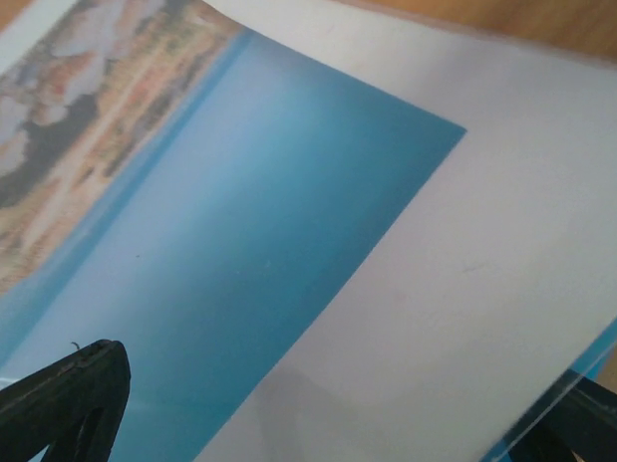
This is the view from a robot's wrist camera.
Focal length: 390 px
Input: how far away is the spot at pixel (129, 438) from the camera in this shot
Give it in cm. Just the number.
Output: 15.1
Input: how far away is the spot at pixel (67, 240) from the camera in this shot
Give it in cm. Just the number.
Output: 20.0
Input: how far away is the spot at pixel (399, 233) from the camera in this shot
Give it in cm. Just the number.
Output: 14.2
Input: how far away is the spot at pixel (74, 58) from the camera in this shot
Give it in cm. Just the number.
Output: 25.9
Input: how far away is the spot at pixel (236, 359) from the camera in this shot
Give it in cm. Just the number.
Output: 14.8
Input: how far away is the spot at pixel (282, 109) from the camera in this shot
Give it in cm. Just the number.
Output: 18.3
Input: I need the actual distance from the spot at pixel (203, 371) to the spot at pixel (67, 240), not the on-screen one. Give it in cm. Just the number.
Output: 10.9
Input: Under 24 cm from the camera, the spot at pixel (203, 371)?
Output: Yes.
